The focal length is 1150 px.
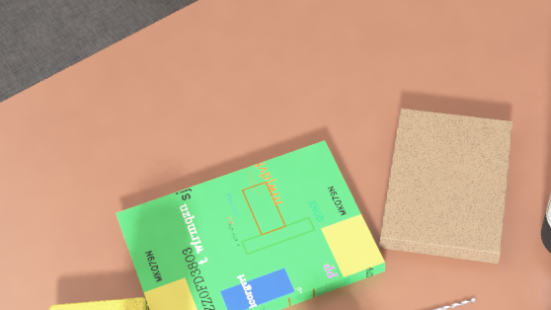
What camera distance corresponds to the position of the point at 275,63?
4.198 feet

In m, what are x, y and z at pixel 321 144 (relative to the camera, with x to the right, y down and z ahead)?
(0.048, -0.011, 1.196)

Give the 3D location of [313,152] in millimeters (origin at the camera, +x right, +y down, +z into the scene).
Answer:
(39, -3, 1191)

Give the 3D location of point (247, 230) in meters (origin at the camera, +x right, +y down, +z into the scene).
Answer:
(-0.028, 0.075, 1.144)

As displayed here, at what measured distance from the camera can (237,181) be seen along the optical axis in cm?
117.7

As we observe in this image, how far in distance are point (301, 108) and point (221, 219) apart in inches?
6.64

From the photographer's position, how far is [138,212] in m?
1.162

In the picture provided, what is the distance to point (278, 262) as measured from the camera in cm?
112.2

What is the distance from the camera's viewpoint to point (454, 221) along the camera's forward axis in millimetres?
1130

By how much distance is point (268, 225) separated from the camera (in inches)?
45.10

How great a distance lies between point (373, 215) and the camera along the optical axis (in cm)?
116.5

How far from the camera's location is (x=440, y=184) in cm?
115.5

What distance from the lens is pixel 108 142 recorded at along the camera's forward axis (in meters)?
1.233
